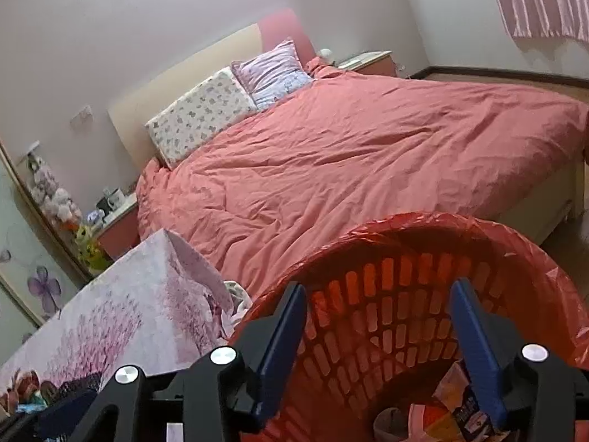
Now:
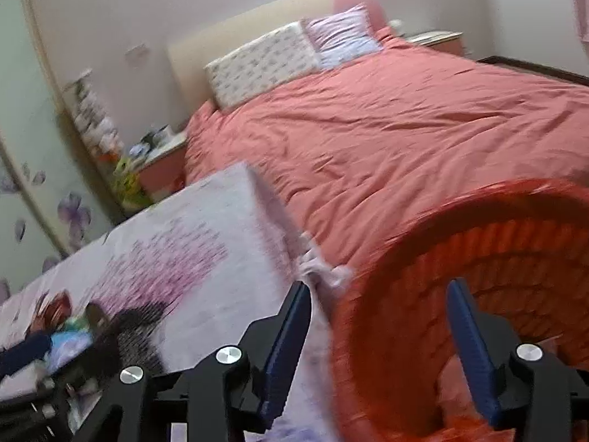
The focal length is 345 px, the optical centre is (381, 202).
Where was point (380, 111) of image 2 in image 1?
[311, 147]
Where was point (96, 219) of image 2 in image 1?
[65, 289]
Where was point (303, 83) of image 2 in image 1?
[240, 128]
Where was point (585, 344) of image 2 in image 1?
hidden
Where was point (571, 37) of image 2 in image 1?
[501, 34]
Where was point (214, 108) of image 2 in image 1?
[160, 165]
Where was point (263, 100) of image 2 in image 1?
[204, 150]
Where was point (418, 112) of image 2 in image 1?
[346, 141]
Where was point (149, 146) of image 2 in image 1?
[103, 211]
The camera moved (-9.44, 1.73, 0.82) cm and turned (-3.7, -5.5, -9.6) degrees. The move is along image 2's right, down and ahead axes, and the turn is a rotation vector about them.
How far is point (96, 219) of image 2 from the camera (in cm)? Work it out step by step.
In image 1: (65, 289)
Lens distortion: too large to triangulate
Depth ≈ 163.0 cm
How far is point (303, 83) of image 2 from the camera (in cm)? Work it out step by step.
In image 1: (240, 128)
Lens distortion: too large to triangulate
Depth ≈ 183.5 cm
